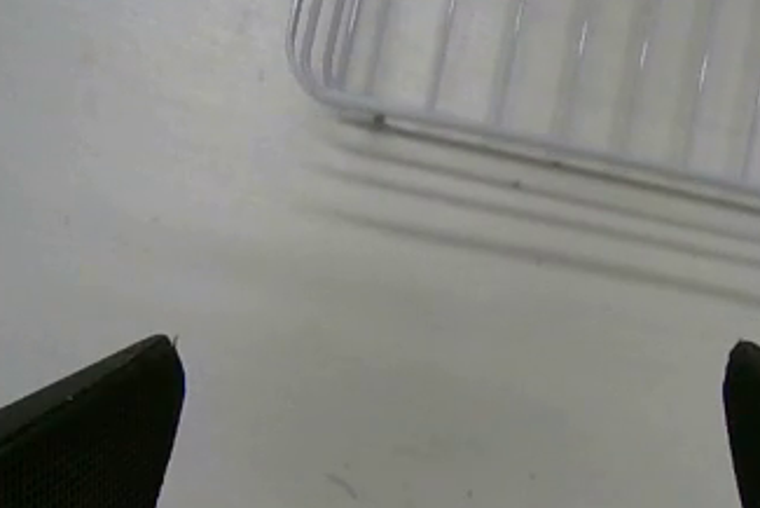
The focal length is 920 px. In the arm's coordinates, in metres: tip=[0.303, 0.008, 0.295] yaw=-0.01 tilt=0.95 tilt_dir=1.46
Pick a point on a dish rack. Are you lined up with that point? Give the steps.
Dish rack: pixel (632, 165)
Where the gripper would land if it went straight down: (392, 324)
Offset right in the picture ≈ 0.115 m
Offset up in the picture ≈ 0.078 m
Picture right, in the arm's axes = (cos(yaw), sin(yaw)) = (cos(-0.01), sin(-0.01)) = (1.000, -0.010)
Picture up, in the arm's axes = (-sin(yaw), cos(yaw)) = (0.010, 1.000)
Move = offset right * picture right + offset up * picture up = 0.115 * (1.000, -0.010) + 0.078 * (0.010, 1.000) = (0.116, 0.077) m
New position = tip + move = (0.303, 0.008) + (0.116, 0.077) = (0.419, 0.085) m
Length of the move = sqrt(0.116^2 + 0.077^2) = 0.139 m
Lined up (within 0.02 m)? 0.139 >= 0.02, so no
